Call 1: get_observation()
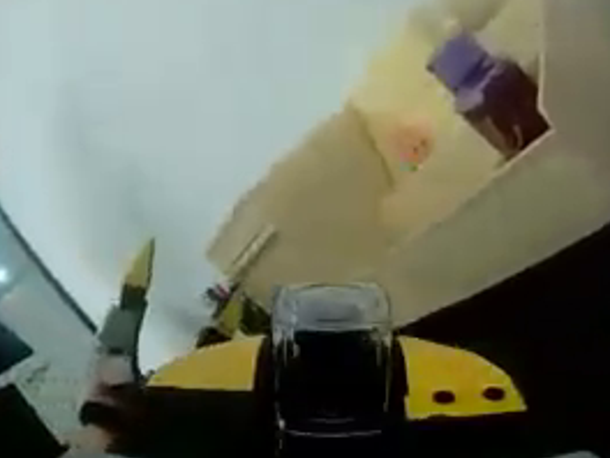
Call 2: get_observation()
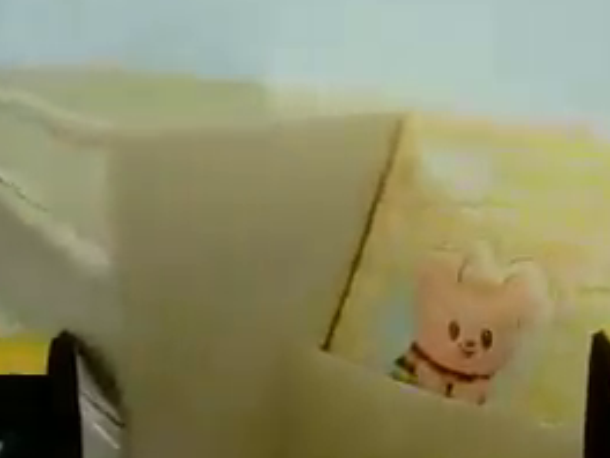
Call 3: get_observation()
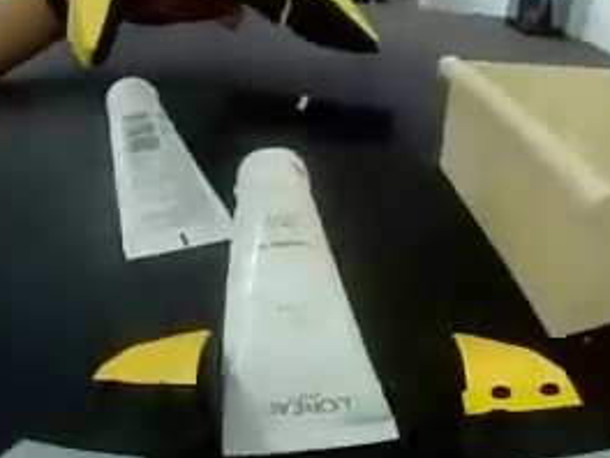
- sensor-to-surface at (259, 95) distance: 305 millimeters
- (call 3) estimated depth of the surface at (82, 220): 185 millimeters
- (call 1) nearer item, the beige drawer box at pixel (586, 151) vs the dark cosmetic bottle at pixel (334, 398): The dark cosmetic bottle
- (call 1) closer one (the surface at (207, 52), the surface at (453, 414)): The surface at (453, 414)
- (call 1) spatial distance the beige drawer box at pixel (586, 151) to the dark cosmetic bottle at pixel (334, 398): 145 millimeters
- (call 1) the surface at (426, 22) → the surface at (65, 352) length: 2589 millimeters
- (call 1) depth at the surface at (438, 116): 334 millimeters
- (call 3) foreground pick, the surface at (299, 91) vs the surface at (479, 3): The surface at (299, 91)
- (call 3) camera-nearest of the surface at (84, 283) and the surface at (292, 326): The surface at (292, 326)
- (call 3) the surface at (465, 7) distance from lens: 925 millimeters
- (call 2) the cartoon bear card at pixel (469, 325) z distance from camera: 170 millimeters
